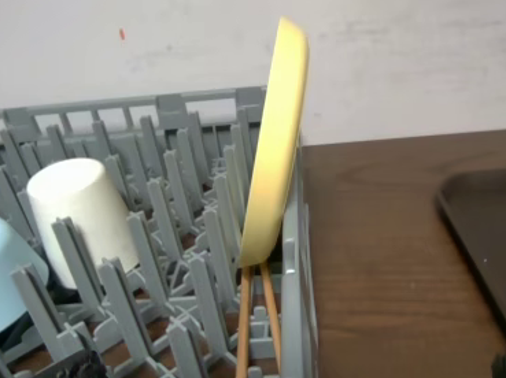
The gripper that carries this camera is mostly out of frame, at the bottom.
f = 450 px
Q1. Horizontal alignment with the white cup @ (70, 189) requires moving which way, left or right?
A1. Left.

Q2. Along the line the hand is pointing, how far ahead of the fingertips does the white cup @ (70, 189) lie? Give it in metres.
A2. 0.225 metres.

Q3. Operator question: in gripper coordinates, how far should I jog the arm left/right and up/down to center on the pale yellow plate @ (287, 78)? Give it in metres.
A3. Left 0.004 metres, up 0.032 metres.

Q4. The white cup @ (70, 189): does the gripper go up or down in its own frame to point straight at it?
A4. Down.

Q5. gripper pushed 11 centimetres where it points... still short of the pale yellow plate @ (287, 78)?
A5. Yes.

